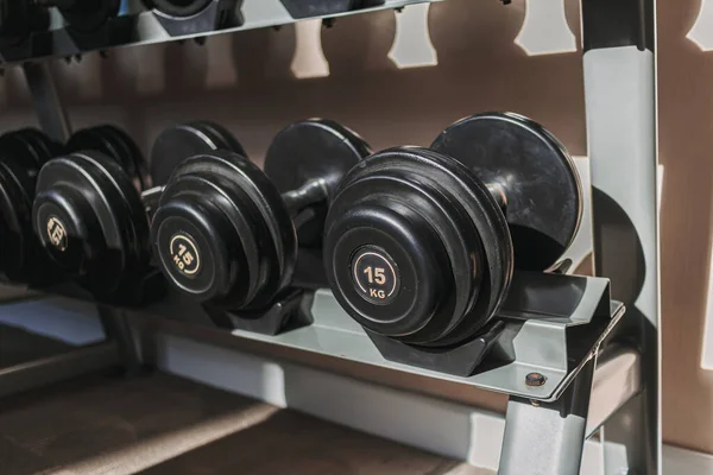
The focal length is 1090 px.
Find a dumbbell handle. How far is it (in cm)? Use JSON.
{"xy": [305, 196], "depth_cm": 113.6}
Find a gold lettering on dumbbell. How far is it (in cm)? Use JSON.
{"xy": [374, 276], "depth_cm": 93.4}
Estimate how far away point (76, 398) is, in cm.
150.8
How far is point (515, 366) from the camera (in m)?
0.94
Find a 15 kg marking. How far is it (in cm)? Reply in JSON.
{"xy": [185, 254], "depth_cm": 106.7}
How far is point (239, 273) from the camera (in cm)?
104.8
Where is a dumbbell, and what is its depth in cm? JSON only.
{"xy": [448, 227], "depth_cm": 89.9}
